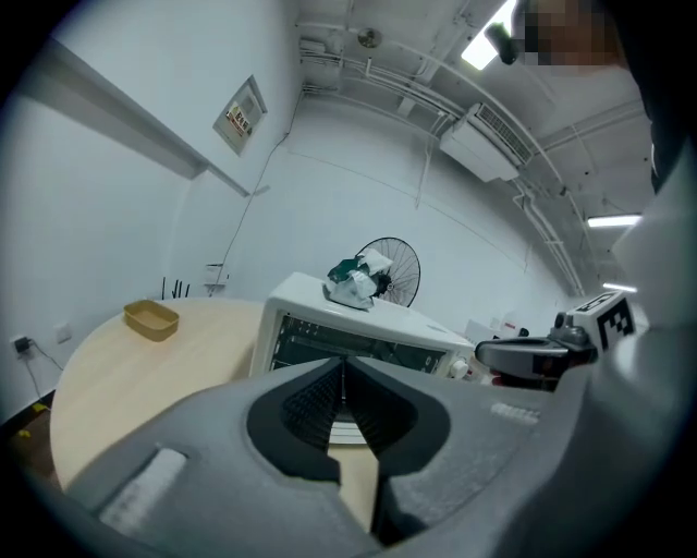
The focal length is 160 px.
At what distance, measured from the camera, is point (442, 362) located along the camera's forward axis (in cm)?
28.5

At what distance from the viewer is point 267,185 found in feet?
5.14

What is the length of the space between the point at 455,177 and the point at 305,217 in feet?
6.71

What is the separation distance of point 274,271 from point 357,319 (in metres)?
1.64

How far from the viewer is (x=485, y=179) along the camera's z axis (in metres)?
1.66

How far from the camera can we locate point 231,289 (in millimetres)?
1625

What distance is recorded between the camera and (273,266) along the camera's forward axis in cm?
167.3

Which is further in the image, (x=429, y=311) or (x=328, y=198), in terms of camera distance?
(x=429, y=311)

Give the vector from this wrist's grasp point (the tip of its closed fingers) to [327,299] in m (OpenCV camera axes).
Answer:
(-0.037, -0.016, 0.167)

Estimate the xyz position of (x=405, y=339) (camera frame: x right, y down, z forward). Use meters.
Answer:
(0.100, 0.102, 0.251)

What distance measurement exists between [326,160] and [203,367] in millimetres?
2031

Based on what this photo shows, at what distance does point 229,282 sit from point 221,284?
3.43 inches

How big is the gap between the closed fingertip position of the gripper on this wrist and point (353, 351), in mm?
444

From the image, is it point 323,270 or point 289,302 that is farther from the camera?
point 323,270

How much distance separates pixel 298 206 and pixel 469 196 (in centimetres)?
226.2

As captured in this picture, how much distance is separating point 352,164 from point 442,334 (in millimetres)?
1952

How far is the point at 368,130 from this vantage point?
5.264 feet

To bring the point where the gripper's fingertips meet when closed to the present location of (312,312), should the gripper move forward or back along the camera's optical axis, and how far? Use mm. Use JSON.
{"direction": "forward", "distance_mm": 111}

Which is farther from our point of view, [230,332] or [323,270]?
[323,270]

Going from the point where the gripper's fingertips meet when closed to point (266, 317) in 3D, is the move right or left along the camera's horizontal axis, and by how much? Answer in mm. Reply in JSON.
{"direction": "left", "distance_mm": 113}

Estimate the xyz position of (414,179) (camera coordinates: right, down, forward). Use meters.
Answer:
(0.850, -1.188, 1.742)

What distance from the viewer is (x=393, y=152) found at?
1675mm

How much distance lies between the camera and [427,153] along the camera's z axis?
1.68 m

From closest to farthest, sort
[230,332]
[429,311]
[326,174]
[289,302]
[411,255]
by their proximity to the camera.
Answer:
[289,302], [230,332], [411,255], [326,174], [429,311]

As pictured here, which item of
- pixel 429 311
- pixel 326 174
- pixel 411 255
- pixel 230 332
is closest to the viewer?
pixel 230 332

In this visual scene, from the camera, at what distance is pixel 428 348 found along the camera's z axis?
0.27 metres

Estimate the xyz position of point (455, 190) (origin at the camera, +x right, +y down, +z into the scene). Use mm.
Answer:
(1482, -1158, 1801)
